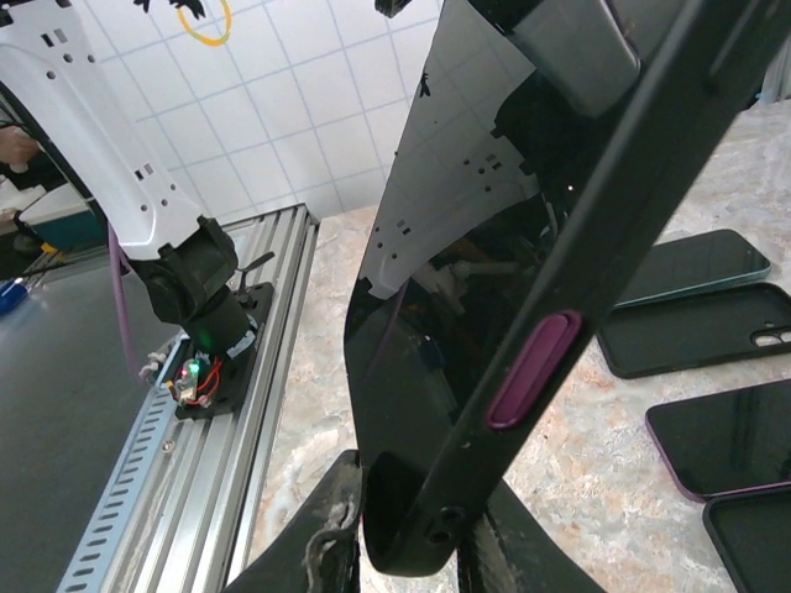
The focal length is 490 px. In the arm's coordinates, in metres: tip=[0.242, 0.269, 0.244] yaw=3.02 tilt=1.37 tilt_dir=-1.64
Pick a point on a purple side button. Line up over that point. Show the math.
Purple side button: pixel (534, 368)
Where the gripper would land: below the picture
Gap right in the picture ≈ 0.025 m
Gap up in the picture ≈ -0.013 m, ignoring height (the point only appears above the landing spot because of the viewpoint)
Picture right, in the arm's axes = (cos(yaw), sin(yaw)) = (cos(3.02), sin(3.02)) = (-0.993, 0.121)
Picture up, in the arm's axes = (-sin(yaw), cos(yaw)) = (-0.121, -0.993)
Move = gap right · picture right + gap up · picture up = 0.025 · (-0.993, 0.121) + (-0.013) · (-0.121, -0.993) = (-0.023, 0.016) m
Target = tip + move = (0.242, 0.269) + (-0.023, 0.016) = (0.219, 0.285) m
Length of the move = √((-0.023)² + 0.016²) = 0.028 m
Lined up already (within 0.02 m)? 0.028 ≥ 0.02, so no
